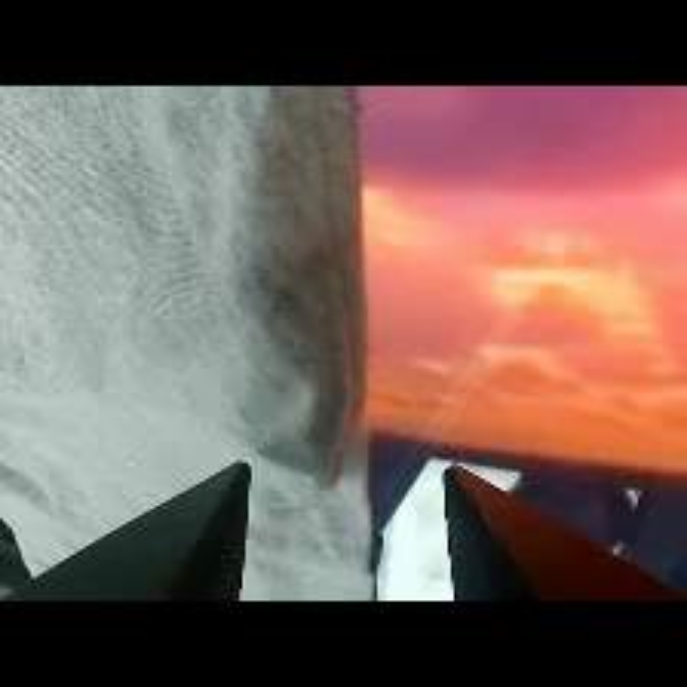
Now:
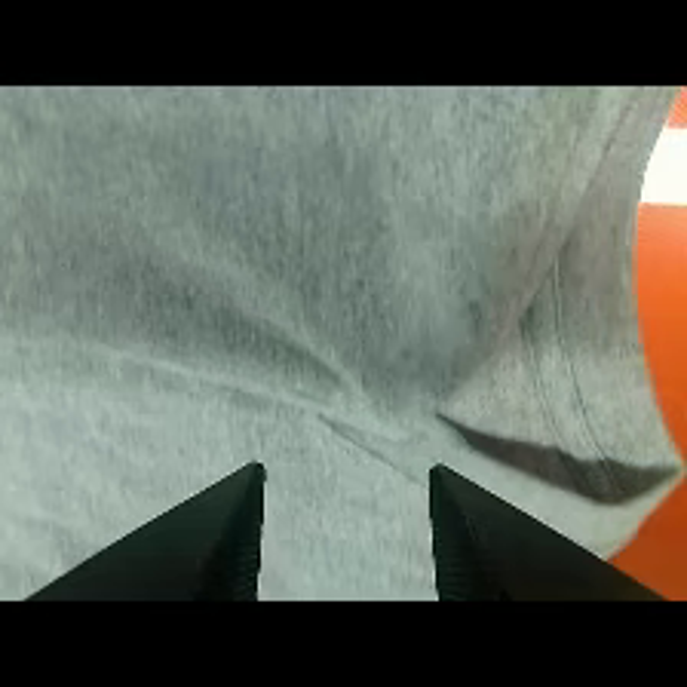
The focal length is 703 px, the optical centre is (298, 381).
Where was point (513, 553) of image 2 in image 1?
on the gripper
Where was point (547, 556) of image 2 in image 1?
on the gripper
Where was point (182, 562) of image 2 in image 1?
on the gripper
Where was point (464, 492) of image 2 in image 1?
on the gripper
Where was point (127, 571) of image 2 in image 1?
on the gripper
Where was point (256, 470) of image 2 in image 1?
on the gripper
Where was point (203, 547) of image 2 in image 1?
on the gripper
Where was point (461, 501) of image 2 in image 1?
on the gripper
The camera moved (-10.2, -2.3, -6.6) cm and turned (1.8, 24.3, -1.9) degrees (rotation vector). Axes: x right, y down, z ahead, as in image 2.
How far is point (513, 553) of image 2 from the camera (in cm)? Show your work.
Match in image 1: it moves with the camera, so can't triangulate
Depth by eye ≈ 11.7 cm
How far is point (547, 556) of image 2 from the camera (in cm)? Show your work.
Match in image 1: it moves with the camera, so can't triangulate
Depth by eye ≈ 11.4 cm
